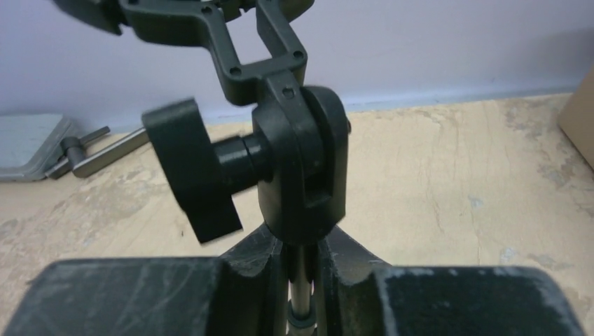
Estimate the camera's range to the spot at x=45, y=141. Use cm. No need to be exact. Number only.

48

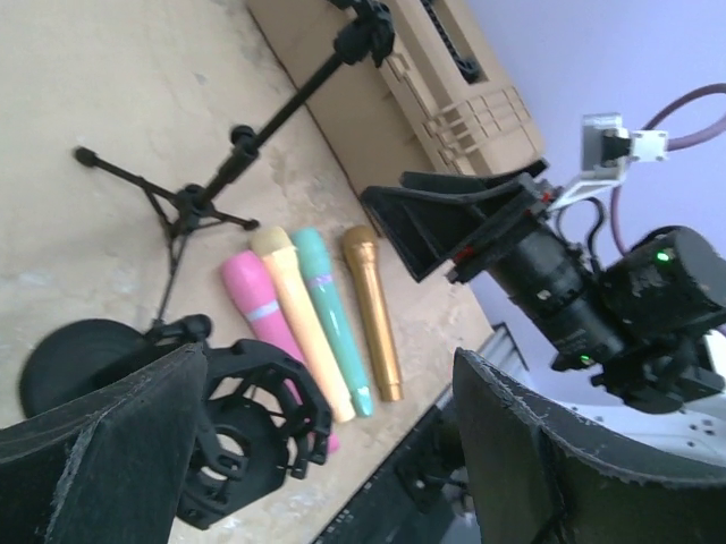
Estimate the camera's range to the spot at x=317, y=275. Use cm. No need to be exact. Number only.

57

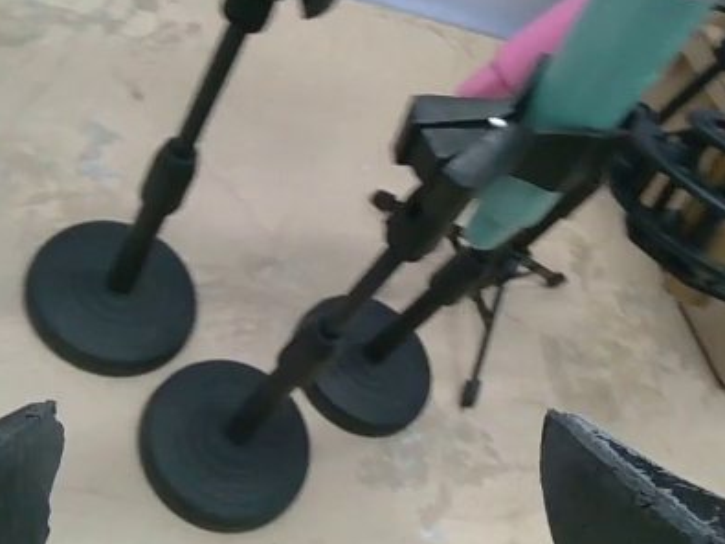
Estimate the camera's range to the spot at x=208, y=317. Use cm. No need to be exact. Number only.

54

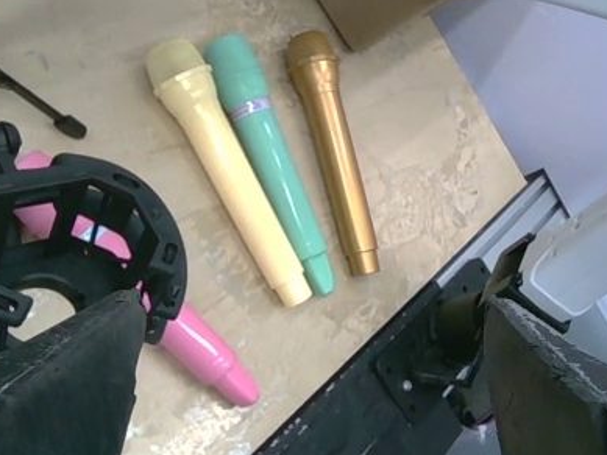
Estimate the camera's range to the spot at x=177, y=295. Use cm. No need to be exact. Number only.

28

